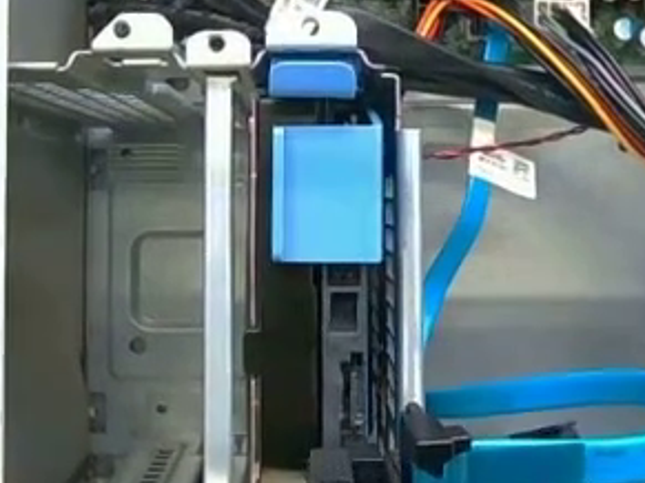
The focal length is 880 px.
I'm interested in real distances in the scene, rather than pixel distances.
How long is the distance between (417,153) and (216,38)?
1.83 inches

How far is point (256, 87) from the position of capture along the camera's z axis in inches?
6.96

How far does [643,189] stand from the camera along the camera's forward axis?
330 mm

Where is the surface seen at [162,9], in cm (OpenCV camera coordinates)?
(-4.7, -6.9, 25.6)

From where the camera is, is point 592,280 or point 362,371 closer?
point 362,371

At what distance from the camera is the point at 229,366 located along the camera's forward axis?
0.567 feet

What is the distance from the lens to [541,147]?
0.329 metres

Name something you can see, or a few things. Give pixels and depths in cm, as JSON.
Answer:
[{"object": "disk", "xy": [326, 189], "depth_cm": 16.8}]

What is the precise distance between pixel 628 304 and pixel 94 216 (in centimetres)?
20.0

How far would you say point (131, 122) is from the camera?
0.299 meters

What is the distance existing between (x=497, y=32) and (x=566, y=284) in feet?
0.350

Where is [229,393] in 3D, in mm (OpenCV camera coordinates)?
(-18, 29, 173)

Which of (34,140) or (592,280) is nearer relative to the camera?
(34,140)

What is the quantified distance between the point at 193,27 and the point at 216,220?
101 millimetres

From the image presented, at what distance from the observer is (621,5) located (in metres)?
0.304

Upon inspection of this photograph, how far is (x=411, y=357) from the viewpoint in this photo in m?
0.181

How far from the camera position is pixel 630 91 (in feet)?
0.840
